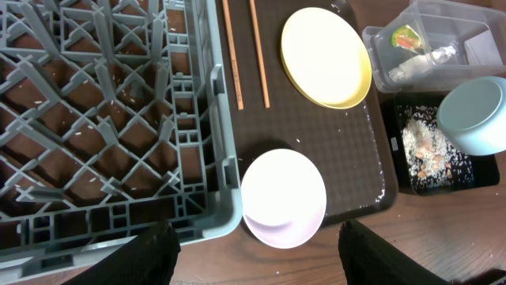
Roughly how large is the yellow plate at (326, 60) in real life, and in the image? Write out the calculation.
Real span ≈ 18.6 cm
Opposite edges: (287, 21), (364, 97)
Span in pixels = √((364 − 287)² + (97 − 21)²) = 108 px
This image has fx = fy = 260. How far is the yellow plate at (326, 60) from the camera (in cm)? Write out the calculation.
Depth = focal length × real span ÷ span in pixels = 260 × 18.6 ÷ 108 = 44.8 cm
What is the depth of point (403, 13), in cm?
44.3
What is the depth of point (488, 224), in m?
0.54
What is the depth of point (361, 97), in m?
0.45
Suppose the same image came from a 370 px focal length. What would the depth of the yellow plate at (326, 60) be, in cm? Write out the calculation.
Depth = focal length × real span ÷ span in pixels = 370 × 18.6 ÷ 108 = 63.7 cm
